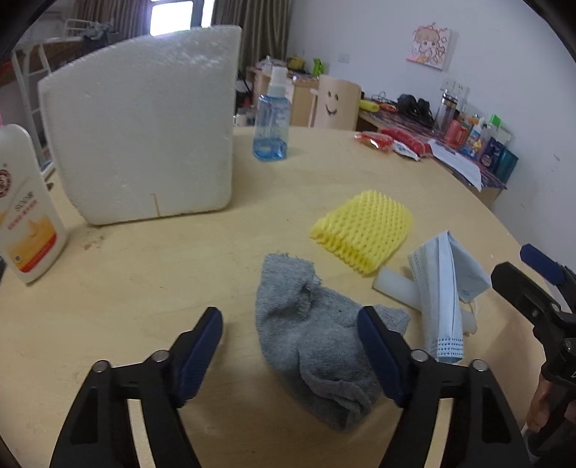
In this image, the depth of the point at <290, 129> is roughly 41.1 cm.
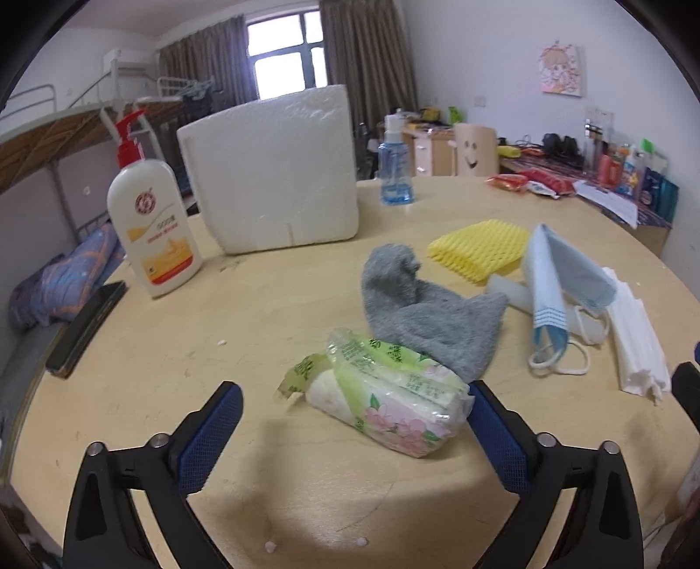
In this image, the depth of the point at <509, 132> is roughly 122.2 cm.
